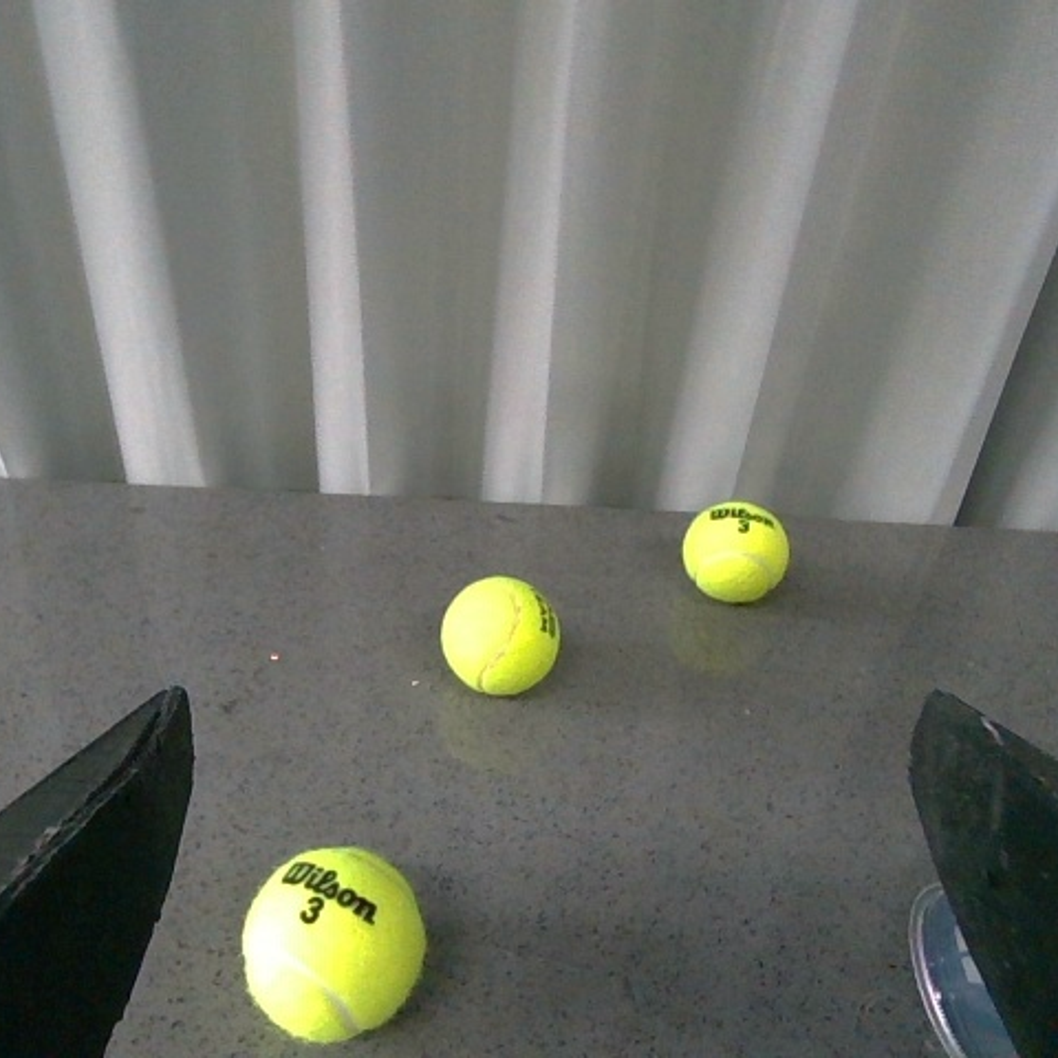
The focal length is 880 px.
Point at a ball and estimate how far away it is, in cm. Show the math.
Location: (336, 931)
Edges: (243, 944), (424, 944)
Size in the image = 424 − 243 = 181 px
Physical size ≈ 6.6 cm
Distance from the camera = focal length × physical size / size in the image = 880 × 6.6 / 181 = 32.1 cm
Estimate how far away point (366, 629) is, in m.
0.558
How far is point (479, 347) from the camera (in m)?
0.654
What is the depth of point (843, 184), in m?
0.582
